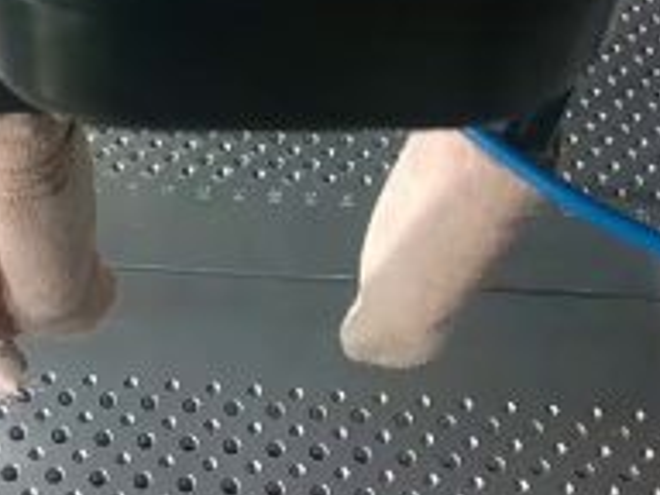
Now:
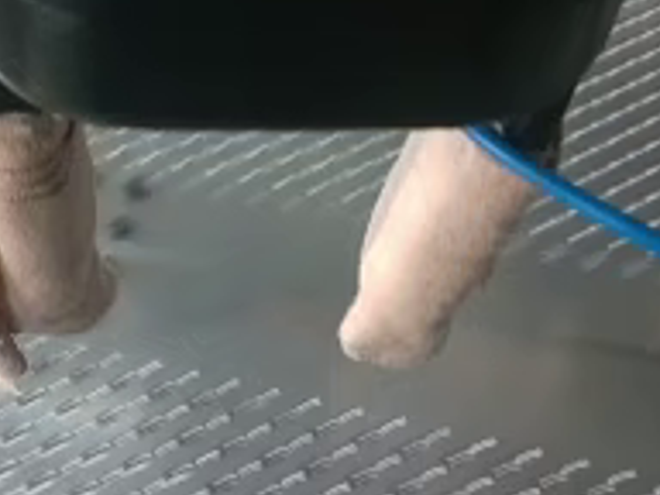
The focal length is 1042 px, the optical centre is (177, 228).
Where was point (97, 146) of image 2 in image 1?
out of view
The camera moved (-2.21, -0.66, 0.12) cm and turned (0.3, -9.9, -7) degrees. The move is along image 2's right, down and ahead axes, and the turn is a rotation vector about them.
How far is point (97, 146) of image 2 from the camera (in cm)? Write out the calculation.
In image 1: out of view, so can't triangulate
Estimated depth ≈ 61.5 cm
